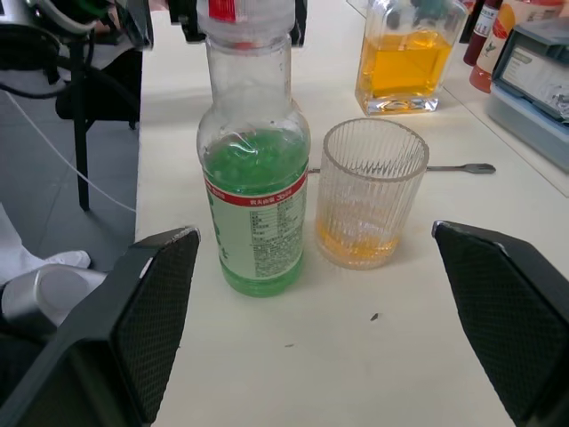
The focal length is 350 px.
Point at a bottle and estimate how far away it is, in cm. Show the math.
Pixel: (253, 135)
Endpoints: (197, 148), (308, 148)
Apparent size = 308 - 197 = 111 px
Real size ≈ 5.7 cm
Distance = focal length * real size / apparent size = 350 * 5.7 / 111 = 18.0 cm
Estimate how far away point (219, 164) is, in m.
0.17
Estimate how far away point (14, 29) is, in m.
0.31
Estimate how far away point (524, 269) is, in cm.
6.8
